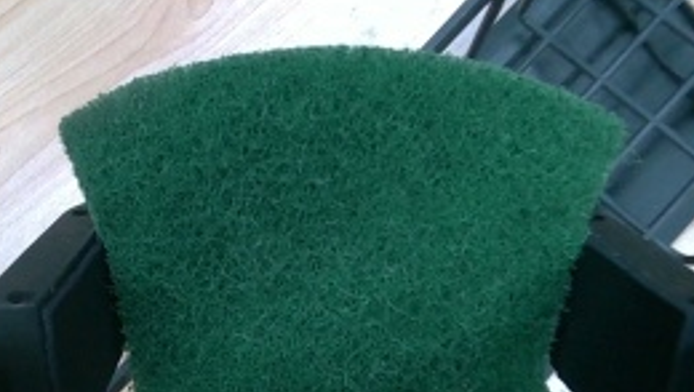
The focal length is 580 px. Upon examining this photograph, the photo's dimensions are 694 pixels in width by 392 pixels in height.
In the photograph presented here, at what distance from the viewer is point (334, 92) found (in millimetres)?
69

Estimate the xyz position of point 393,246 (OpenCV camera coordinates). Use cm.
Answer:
(0.5, 0.6, 7.3)

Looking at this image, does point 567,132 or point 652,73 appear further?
point 652,73

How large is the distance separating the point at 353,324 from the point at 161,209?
2.8cm

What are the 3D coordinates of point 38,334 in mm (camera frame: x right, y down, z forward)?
(-35, 16, 62)

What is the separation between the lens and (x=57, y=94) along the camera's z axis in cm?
23.0

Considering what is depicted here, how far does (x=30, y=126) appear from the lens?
0.228 meters

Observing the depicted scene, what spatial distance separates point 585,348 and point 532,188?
0.027 meters

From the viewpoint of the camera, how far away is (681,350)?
2.81 inches

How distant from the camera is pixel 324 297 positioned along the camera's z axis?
0.239 feet

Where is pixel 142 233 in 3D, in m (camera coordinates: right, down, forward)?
(-0.026, 0.005, 0.070)

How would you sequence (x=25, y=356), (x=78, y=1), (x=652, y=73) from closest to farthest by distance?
(x=25, y=356) < (x=652, y=73) < (x=78, y=1)

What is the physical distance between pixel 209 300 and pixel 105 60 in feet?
0.636

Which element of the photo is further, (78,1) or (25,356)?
(78,1)

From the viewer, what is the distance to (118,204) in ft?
0.228

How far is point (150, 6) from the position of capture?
0.236m

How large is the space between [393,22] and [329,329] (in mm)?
185

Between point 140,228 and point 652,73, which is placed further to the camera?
point 652,73

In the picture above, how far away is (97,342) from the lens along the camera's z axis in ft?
0.247

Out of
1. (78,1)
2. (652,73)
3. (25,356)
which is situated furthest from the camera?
(78,1)

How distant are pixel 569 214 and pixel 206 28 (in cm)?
19.3

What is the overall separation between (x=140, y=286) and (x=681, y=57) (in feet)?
0.635

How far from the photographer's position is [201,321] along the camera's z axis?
7.3 cm
